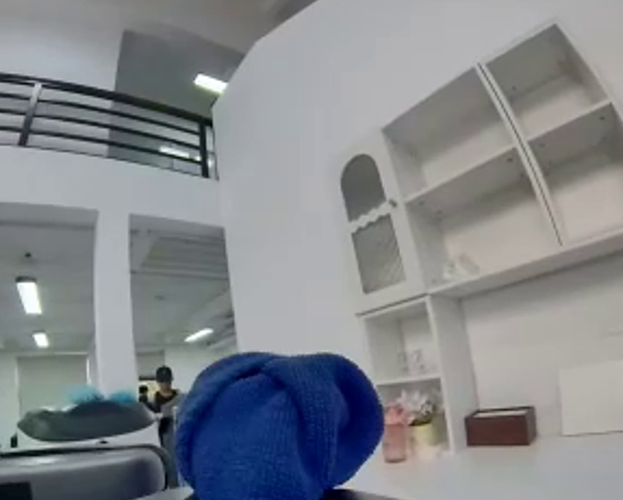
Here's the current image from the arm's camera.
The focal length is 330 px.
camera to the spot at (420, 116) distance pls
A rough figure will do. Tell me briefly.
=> Around 4 feet.
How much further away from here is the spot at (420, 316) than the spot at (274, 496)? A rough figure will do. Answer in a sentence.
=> My estimate is 4 feet.
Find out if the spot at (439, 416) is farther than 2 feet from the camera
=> Yep.
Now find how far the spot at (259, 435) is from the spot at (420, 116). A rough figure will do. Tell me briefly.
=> 4 feet
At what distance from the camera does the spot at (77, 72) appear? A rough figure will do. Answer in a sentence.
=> The depth is 9 feet.
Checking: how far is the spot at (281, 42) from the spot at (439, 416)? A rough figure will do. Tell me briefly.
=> roughly 9 feet
